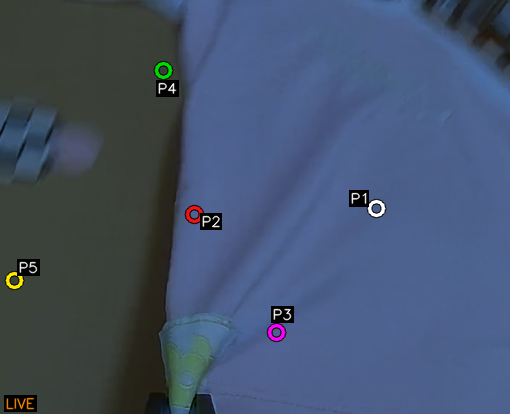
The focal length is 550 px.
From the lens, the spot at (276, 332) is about 268 mm away.
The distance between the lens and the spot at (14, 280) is 248 mm.
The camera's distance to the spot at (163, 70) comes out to 400 mm.
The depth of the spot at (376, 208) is 364 mm.
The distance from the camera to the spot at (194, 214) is 302 mm.
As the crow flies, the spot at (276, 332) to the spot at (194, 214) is 81 mm.
